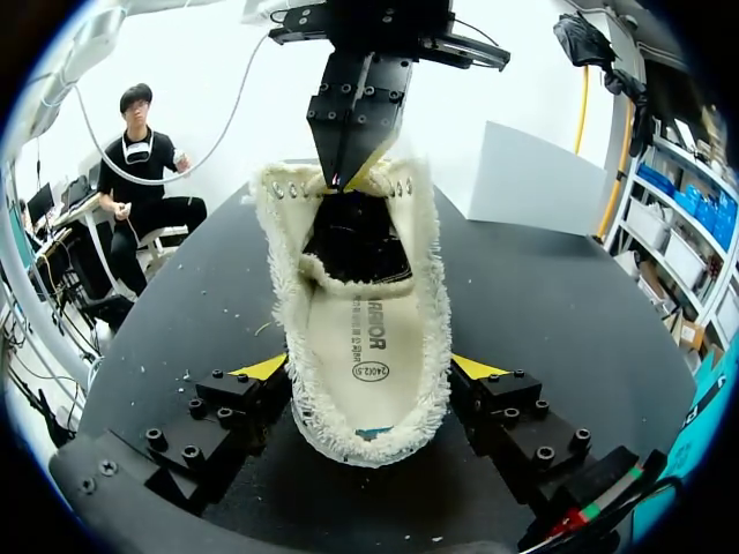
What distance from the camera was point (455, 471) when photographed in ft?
0.277

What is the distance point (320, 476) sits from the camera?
0.082 meters

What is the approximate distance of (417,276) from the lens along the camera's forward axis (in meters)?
0.108

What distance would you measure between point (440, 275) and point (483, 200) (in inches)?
9.71

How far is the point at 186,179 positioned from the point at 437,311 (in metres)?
1.875

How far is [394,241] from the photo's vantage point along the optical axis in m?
0.172

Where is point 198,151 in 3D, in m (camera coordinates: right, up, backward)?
(-1.123, 0.790, -1.122)

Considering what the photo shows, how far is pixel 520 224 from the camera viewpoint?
0.317 meters

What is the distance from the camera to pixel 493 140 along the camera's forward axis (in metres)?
0.243

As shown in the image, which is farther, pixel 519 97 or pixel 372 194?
pixel 519 97

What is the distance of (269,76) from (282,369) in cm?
155.5

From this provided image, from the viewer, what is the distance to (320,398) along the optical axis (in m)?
0.083

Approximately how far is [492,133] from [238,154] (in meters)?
1.519

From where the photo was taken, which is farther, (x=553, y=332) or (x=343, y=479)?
(x=553, y=332)

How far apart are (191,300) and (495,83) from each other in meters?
1.718

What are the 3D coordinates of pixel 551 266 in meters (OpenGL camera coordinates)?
(0.214, 0.010, -0.235)

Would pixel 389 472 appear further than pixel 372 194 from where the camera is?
No

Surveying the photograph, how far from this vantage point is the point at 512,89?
3.306ft

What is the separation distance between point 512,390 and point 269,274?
0.191 meters

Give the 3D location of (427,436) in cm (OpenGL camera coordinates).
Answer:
(2.0, -5.9, -7.3)

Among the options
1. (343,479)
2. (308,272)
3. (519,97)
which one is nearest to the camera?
(343,479)

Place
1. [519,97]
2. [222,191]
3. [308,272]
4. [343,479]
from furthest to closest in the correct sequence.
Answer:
1. [222,191]
2. [519,97]
3. [308,272]
4. [343,479]

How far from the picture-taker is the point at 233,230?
25.7 centimetres
